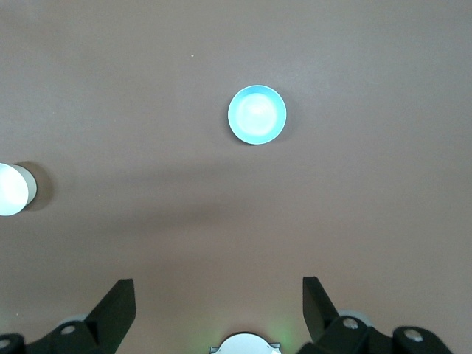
From this photo, how wide is the blue bowl located at (257,115), in centimeters?
about 12.4cm

Range to the blue bowl located at (257,115), in centimeters?
about 62.0cm

Using depth, how far is the blue bowl located at (257,115) from the white bowl located at (12,189), in centimeters?
about 55.7cm

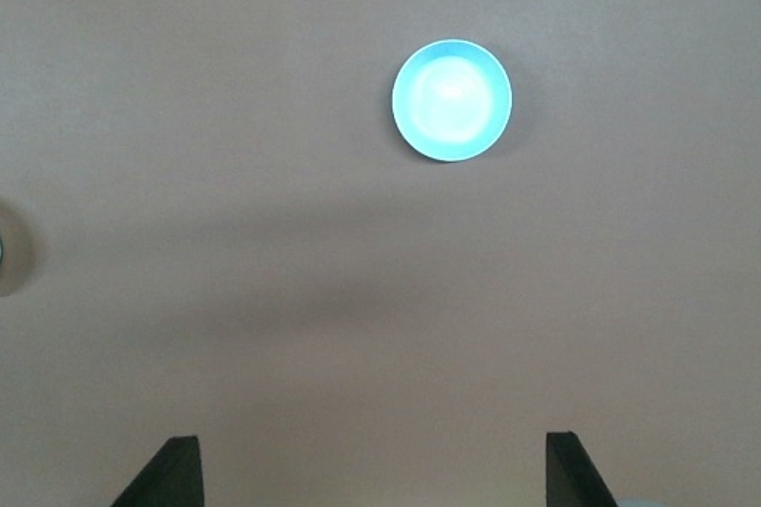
Range to the blue bowl, in centimeters?
about 62.0cm

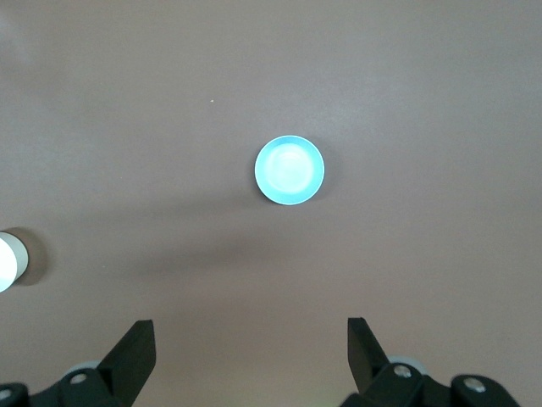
Range to the white bowl located at (11,261), in centimeters?
about 59.0cm

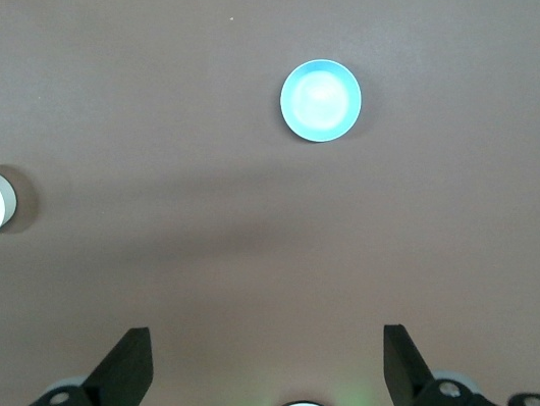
Range to the blue bowl, in centimeters?
about 62.0cm

